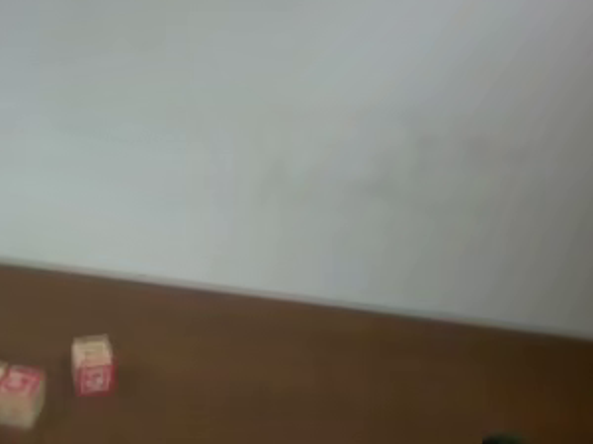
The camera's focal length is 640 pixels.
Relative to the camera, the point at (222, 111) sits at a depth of 23.4 inches.
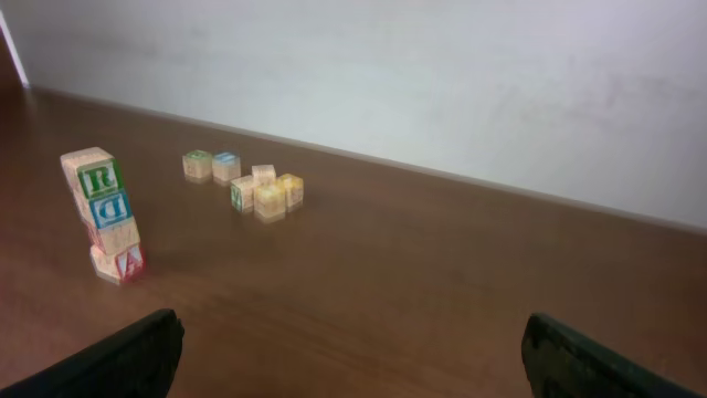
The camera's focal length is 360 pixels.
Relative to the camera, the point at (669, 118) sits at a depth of 18.5 inches.
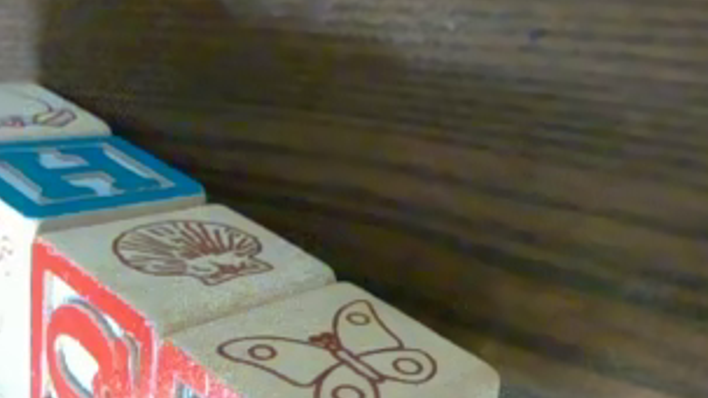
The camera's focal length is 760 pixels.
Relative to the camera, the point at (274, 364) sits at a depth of 3.6 inches.
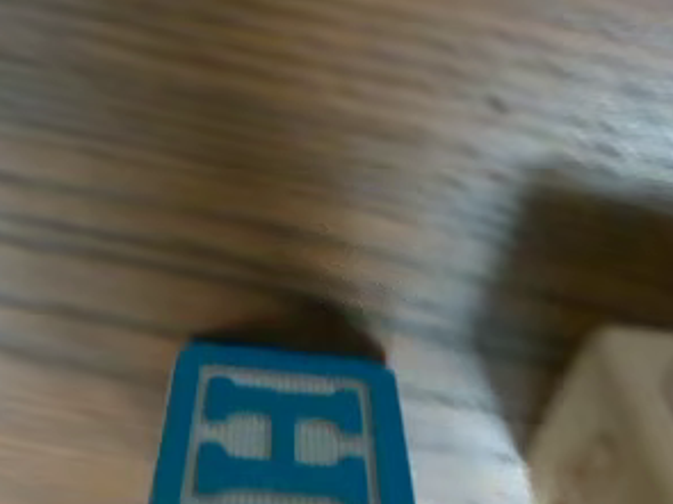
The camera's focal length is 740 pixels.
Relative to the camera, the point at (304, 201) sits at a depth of 3.5 inches.
